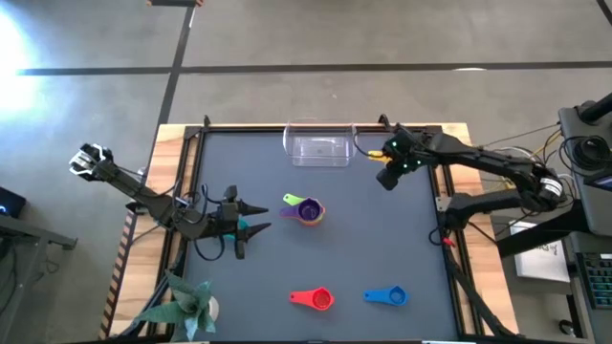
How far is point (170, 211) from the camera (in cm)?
72.3
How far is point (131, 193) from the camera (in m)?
0.712
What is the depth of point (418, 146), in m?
0.792
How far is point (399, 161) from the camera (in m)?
0.890
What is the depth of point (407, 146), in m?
0.805
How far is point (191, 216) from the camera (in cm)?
66.0
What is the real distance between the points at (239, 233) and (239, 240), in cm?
2.2
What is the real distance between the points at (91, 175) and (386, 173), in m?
0.764
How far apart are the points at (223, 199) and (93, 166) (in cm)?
34.0
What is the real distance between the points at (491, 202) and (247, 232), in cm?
64.1
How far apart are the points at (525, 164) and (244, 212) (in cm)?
66.6
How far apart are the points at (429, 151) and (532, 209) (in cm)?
26.5
